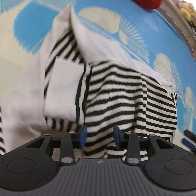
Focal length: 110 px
Q: The spot at pixel (59, 33) closer than the blue sheet @ (156, 35)?
A: yes
Q: The spot at pixel (182, 33) closer than the spot at pixel (26, 29)?
A: no
Q: The spot at pixel (159, 46) closer than the spot at pixel (70, 175)?
A: no
